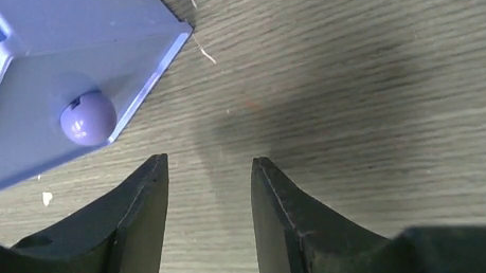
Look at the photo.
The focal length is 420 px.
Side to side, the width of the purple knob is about 0.018 meters.
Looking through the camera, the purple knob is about 0.136 meters away.
